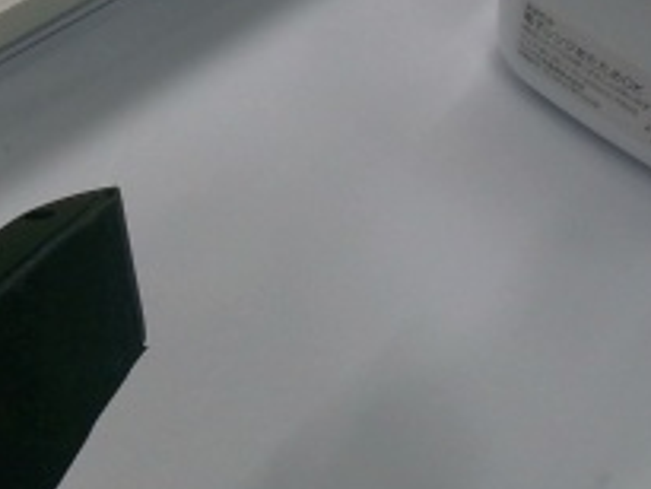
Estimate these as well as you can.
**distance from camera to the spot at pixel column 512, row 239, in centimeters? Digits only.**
16.3

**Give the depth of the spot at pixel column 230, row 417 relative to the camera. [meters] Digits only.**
0.149

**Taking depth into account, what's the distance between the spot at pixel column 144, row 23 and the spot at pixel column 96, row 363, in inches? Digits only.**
5.8

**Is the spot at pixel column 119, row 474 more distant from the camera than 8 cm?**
yes

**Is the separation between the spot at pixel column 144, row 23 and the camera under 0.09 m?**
no

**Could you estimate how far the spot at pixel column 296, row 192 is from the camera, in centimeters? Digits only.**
17.7

